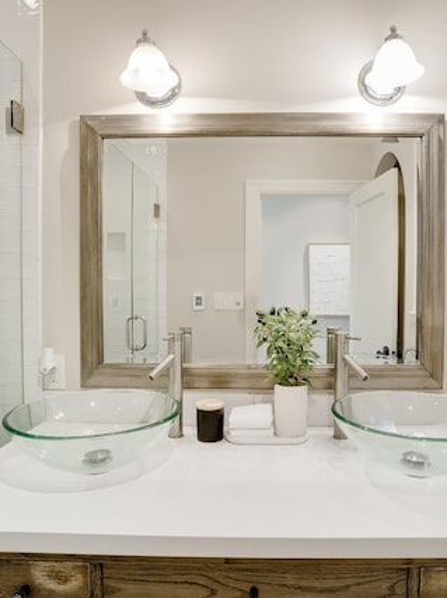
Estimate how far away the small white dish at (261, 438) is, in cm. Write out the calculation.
Edges: (224, 437), (308, 437)
Physical size ≈ 24.0 cm
Size in the image = 308 − 224 = 84 px
Focal length ≈ 400 px
Distance from the camera = focal length × physical size ÷ size in the image = 400 × 24.0 ÷ 84 = 114.3 cm
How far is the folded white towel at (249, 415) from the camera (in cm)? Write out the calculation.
Edges: (228, 417), (273, 417)
Physical size ≈ 13.3 cm
Size in the image = 273 − 228 = 45 px
Distance from the camera = focal length × physical size ÷ size in the image = 400 × 13.3 ÷ 45 = 118.2 cm
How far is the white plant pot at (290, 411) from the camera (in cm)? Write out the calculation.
Edges: (291, 385), (288, 438)
Physical size ≈ 15.4 cm
Size in the image = √((291 − 288)² + (438 − 385)²) = 53 px
Distance from the camera = focal length × physical size ÷ size in the image = 400 × 15.4 ÷ 53 = 116.2 cm
